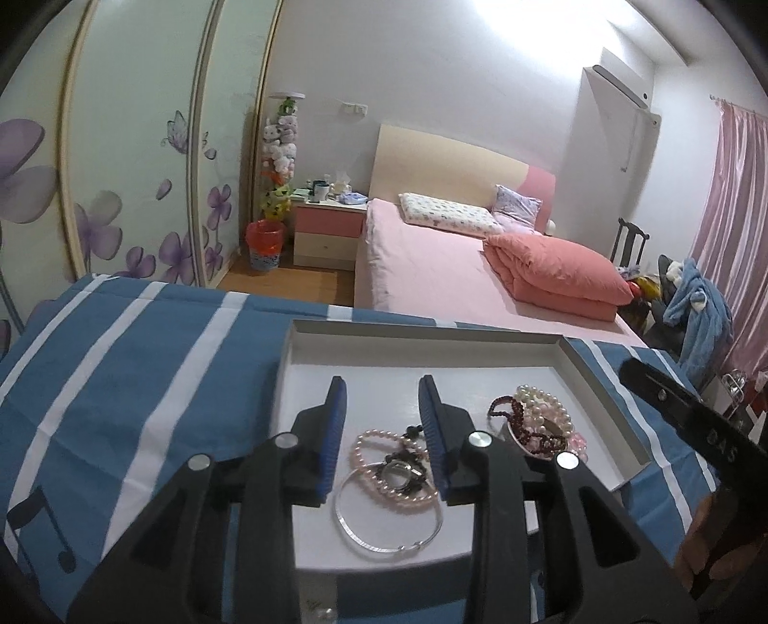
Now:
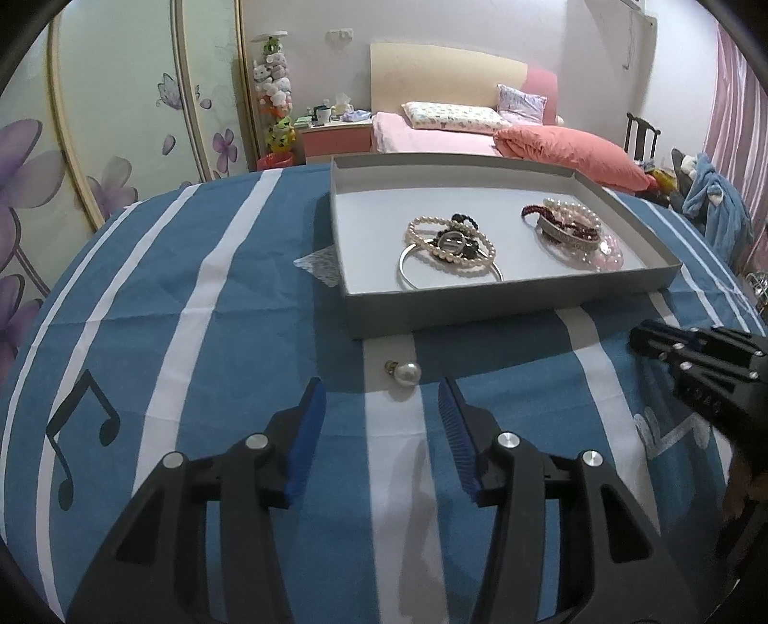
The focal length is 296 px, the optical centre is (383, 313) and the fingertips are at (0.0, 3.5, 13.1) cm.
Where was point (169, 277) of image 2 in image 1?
[112, 423]
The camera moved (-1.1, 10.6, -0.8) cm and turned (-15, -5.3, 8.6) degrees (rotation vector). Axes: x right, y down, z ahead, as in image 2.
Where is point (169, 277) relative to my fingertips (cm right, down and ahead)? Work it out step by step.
In image 1: (112, 423)
Lens distortion: too large to triangulate
Depth by eye ≈ 20.1 cm
Right of the camera ≈ -18.2 cm
Down from the camera ≈ -3.1 cm
From the fingertips = (right, down, depth) - fingertips = (-18.2, -3.1, 20.1) - (0.0, 3.5, 13.1) = (-18.2, -6.6, 7.0) cm
Between the fingers? no
